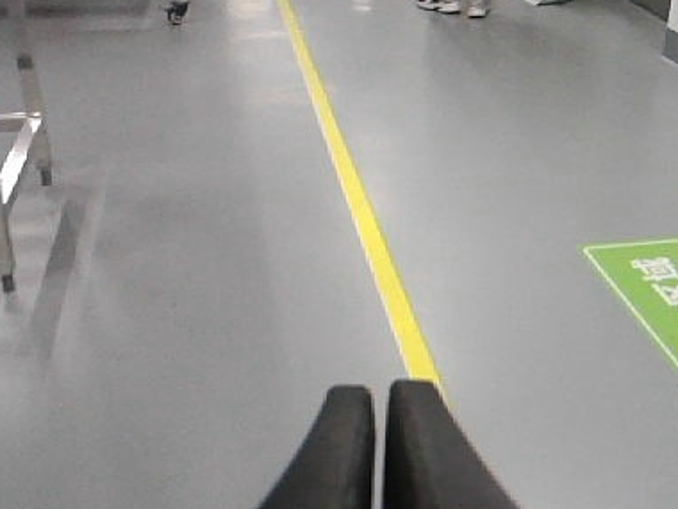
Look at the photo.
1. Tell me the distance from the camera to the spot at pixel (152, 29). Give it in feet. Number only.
12.7
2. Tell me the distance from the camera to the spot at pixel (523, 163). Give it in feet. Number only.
8.3
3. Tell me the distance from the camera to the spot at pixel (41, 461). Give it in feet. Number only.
4.9
